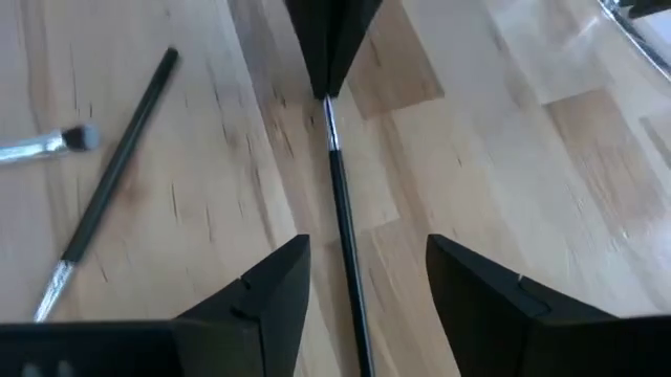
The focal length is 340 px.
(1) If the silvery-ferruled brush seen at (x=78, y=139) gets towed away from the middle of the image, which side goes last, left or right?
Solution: Right.
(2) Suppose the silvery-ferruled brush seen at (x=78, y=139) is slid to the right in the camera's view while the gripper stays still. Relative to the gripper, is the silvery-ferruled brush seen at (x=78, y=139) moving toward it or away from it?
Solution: Toward it.
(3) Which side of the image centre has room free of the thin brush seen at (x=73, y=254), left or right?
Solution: Right.
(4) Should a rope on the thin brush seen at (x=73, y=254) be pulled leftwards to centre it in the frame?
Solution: No.
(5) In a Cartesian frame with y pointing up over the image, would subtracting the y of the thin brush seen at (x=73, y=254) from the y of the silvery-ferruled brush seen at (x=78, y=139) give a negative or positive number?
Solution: Positive.
